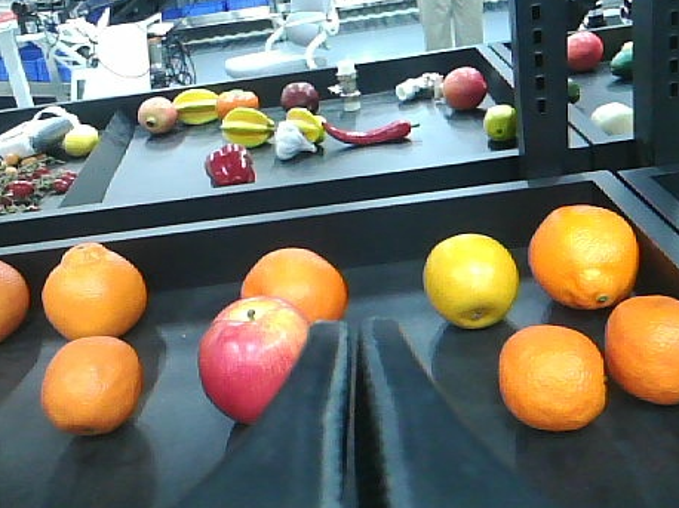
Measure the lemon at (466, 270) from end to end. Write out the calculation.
Physical size ≈ 8.3 cm
Opposite edges: (450, 238), (493, 322)
Size in pixels = √((493 - 450)² + (322 - 238)²) = 94 px
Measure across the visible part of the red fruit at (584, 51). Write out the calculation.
Physical size ≈ 8.2 cm
Opposite edges: (584, 30), (584, 71)
Size in pixels = 71 - 30 = 41 px
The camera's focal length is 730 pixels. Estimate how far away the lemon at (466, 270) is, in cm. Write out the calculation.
Distance = focal length · physical size / size in pixels = 730 · 8.3 / 94 = 64.5 cm
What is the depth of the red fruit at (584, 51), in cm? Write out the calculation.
Distance = focal length · physical size / size in pixels = 730 · 8.2 / 41 = 146.0 cm
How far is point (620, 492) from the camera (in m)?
0.465
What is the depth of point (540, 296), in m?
0.704
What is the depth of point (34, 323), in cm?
80.4
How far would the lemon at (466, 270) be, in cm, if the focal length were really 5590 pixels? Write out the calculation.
Distance = focal length · physical size / size in pixels = 5590 · 8.3 / 94 = 493.6 cm
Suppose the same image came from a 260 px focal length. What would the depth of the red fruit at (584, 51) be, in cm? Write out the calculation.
Distance = focal length · physical size / size in pixels = 260 · 8.2 / 41 = 52.0 cm
